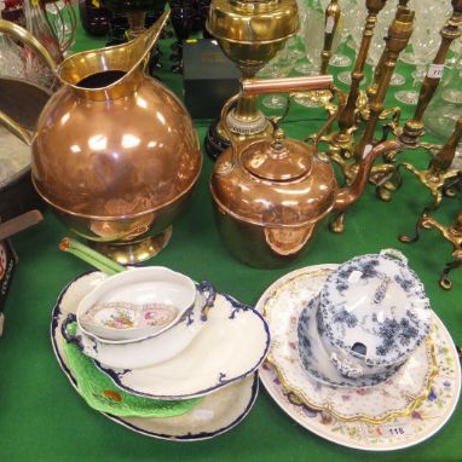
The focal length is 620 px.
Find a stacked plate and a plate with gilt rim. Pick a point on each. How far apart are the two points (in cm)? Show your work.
Stacked plate: at (165, 354), depth ≈ 83.0 cm
Plate with gilt rim: at (368, 429), depth ≈ 82.9 cm
Gap across the image ≈ 29.2 cm
Depth gap = 83.0 - 82.9 = 0.1 cm
Distance = √(gap across the image² + depth gap²) = √(29.2² + 0.1²) = 29.2 cm
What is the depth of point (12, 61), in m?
1.404
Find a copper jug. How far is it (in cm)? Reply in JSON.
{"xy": [105, 143], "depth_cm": 86.4}
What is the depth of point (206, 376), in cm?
82.0
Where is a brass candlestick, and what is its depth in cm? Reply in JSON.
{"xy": [376, 103], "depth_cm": 109.7}
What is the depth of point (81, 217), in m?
0.925
